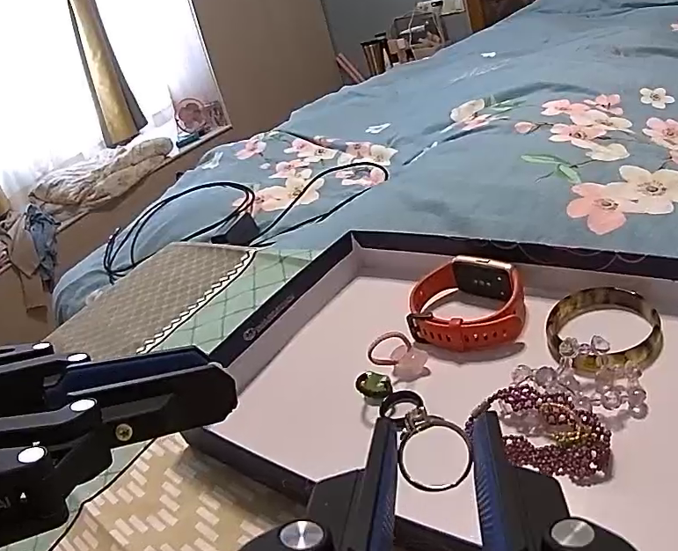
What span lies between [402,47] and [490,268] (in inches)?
93.73

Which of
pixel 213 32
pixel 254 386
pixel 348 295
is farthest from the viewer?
pixel 213 32

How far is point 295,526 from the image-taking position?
81 millimetres

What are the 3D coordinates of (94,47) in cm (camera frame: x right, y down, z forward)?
(-121.5, -108.7, 225.4)

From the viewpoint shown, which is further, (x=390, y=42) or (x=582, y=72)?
(x=390, y=42)

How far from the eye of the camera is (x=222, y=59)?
7.993 feet

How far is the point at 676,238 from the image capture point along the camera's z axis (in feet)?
1.372

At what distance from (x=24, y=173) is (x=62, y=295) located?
1561mm

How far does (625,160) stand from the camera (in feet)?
1.787

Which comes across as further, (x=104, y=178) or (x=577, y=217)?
(x=104, y=178)

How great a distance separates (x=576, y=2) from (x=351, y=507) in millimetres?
1987

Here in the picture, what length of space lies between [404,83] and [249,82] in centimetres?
147.8

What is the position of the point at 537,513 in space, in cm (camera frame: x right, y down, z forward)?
(3.3, 4.1, 8.1)

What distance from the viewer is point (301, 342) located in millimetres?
342

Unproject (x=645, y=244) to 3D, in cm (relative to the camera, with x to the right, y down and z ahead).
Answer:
(27.0, -3.1, 42.6)

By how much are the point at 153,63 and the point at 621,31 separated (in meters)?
2.212

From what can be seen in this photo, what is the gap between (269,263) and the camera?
456 millimetres

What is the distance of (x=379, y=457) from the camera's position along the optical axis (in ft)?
0.340

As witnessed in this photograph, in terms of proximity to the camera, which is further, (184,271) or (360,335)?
(184,271)

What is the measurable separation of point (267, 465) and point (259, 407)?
8.0 cm

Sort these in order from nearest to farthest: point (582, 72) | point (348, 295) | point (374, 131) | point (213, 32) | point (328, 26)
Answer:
point (348, 295)
point (582, 72)
point (374, 131)
point (213, 32)
point (328, 26)

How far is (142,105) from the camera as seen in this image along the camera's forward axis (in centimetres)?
253.3

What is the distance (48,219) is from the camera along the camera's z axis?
199.7 centimetres
